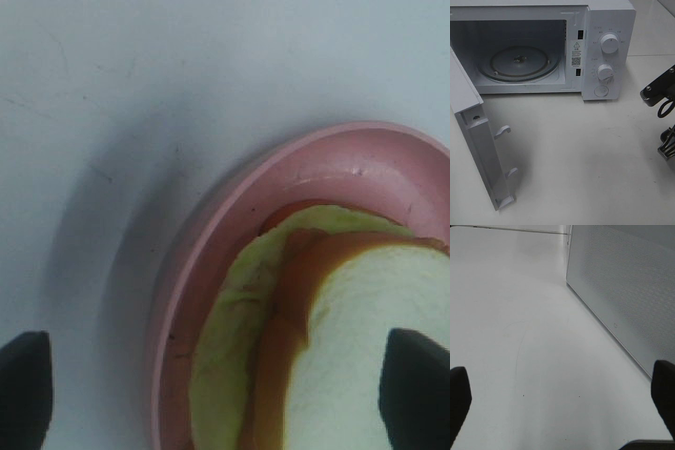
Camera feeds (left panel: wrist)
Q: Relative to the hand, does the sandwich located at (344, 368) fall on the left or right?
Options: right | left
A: right
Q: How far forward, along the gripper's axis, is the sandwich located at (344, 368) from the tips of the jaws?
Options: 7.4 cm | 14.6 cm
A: 7.4 cm
